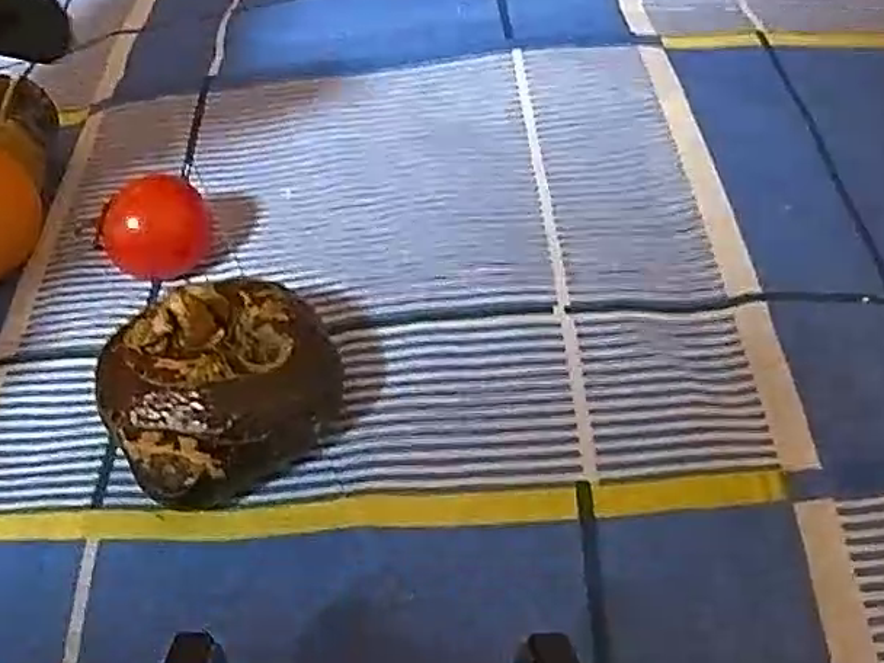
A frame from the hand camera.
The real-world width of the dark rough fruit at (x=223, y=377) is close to 4.4 cm.
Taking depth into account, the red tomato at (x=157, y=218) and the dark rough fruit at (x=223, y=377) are 6.1 cm apart.
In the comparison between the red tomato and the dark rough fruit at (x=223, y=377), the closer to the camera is the dark rough fruit.
